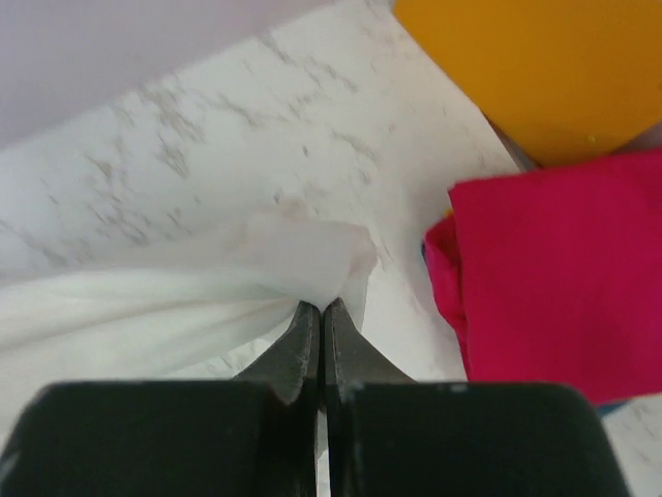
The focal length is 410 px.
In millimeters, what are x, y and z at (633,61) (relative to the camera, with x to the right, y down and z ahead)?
(268, -165, 352)

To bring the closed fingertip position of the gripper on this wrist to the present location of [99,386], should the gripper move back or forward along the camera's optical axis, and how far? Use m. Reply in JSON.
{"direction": "back", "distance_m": 0.115}

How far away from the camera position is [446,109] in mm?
512

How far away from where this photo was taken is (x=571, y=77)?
40.0cm

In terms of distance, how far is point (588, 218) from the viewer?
37.7cm

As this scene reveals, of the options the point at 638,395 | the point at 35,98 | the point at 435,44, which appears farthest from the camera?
the point at 435,44

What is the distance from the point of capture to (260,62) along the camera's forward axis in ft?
1.699

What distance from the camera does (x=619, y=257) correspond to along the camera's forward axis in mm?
369

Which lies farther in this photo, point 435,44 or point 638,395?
point 435,44

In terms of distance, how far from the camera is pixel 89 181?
18.87 inches

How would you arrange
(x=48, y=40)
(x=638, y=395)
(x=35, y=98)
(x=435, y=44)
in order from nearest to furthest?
1. (x=638, y=395)
2. (x=48, y=40)
3. (x=35, y=98)
4. (x=435, y=44)

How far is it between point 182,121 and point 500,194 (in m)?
0.378

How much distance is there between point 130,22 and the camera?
421 mm

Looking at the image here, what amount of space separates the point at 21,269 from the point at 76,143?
0.162 metres

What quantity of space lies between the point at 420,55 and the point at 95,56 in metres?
0.388

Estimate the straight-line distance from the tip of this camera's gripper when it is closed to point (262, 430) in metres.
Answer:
0.113

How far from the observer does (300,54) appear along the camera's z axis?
52.2 centimetres

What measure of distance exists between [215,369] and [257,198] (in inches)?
7.84

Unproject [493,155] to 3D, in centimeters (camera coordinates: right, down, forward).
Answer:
(20.5, -11.6, 50.0)

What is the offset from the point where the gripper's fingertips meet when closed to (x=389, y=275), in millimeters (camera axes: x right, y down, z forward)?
(71, 10, 317)

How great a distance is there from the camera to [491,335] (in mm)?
376

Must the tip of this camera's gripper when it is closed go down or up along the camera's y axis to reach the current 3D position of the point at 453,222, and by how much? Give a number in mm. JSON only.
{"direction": "up", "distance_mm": 49}

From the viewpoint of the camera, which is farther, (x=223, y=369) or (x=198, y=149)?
(x=198, y=149)

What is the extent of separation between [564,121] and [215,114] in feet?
1.323

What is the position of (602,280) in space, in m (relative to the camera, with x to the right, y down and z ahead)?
(0.252, 0.028, 0.369)

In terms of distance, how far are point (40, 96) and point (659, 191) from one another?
64.3 cm

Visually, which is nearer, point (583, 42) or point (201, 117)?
point (583, 42)
